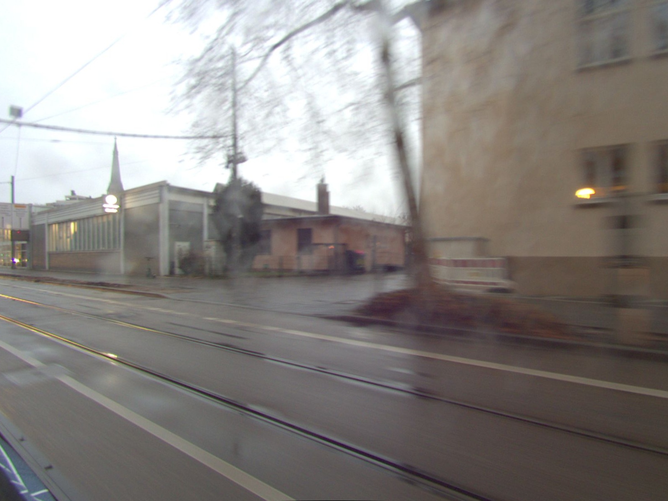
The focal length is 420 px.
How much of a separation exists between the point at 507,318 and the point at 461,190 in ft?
47.4

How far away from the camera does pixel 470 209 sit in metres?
20.7

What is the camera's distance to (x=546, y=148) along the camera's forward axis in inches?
477

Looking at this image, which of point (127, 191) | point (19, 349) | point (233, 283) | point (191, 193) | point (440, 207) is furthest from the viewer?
point (19, 349)

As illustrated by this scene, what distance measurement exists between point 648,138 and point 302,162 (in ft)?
30.9

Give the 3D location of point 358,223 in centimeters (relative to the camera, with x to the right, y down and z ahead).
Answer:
(157, -175, 2741)

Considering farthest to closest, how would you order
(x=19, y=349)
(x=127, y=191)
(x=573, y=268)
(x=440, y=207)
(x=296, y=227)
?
(x=19, y=349) > (x=127, y=191) > (x=296, y=227) > (x=440, y=207) > (x=573, y=268)

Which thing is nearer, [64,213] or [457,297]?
[457,297]

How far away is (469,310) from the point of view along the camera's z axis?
7797mm

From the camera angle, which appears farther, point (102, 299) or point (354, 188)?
point (102, 299)

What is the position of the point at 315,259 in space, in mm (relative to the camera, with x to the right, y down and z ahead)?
(-1082, 541, 25013)

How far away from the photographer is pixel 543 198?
40.0ft

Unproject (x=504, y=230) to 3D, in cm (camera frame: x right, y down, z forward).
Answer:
(817, -95, 1991)

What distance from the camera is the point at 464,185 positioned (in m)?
20.8

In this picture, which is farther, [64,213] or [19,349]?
[19,349]

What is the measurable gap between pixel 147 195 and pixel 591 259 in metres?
25.7

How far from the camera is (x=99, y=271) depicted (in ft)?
108

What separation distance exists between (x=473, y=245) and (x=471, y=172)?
19.3ft

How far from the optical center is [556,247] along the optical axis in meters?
12.0

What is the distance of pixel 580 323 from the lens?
298 inches

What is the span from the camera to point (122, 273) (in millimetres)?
29898

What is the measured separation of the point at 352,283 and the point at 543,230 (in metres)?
7.96

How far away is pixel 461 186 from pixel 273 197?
2307cm
